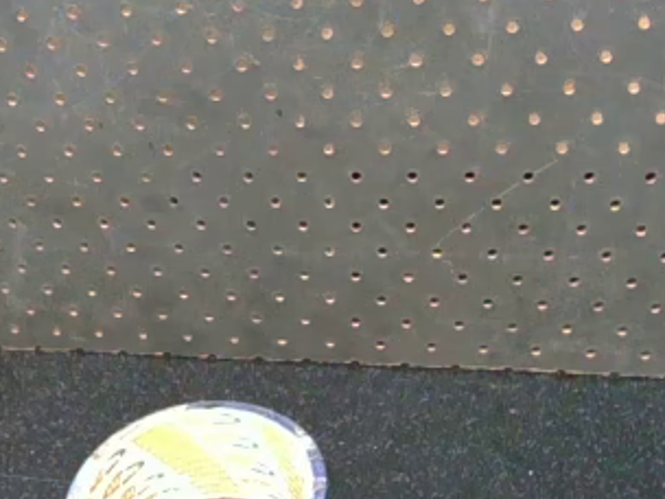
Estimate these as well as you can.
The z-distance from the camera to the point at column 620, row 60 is 31 cm.
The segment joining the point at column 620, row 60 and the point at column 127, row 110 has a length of 22 cm.
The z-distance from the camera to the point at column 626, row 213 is 34 cm.
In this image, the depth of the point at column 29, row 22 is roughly 33 cm.
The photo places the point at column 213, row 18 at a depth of 32 cm.
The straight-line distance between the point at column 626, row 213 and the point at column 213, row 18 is 20 cm.
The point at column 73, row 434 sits 33 cm from the camera.
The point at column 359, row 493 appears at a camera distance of 30 cm.
